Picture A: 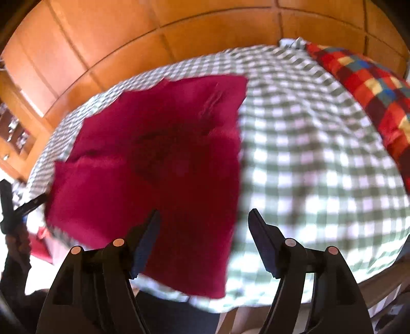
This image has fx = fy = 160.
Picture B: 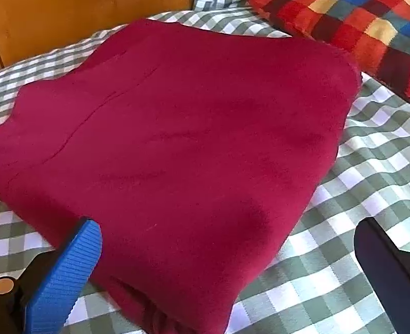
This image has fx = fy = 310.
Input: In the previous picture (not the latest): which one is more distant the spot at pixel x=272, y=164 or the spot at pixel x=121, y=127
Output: Looks like the spot at pixel x=121, y=127.
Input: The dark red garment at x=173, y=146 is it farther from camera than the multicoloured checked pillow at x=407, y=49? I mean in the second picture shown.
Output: nope
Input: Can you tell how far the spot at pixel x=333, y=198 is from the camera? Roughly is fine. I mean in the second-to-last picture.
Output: It's roughly 0.12 meters from the lens.
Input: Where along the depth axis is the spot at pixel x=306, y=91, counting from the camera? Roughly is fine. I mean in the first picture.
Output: Around 0.22 meters.
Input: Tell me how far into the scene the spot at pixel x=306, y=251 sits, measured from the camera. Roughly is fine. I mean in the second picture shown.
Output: The depth is 0.18 meters.
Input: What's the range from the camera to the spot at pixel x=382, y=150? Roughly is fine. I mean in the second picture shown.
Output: The spot at pixel x=382, y=150 sits about 0.23 meters away.
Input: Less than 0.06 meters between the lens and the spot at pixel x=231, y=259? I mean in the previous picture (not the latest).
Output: nope
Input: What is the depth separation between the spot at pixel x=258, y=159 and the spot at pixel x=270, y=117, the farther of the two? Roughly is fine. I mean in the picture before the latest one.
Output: The gap is 0.03 meters.
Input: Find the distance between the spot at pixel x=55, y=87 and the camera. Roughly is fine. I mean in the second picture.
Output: About 0.21 meters from the camera.
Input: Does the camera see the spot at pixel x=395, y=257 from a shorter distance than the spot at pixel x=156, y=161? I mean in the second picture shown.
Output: yep
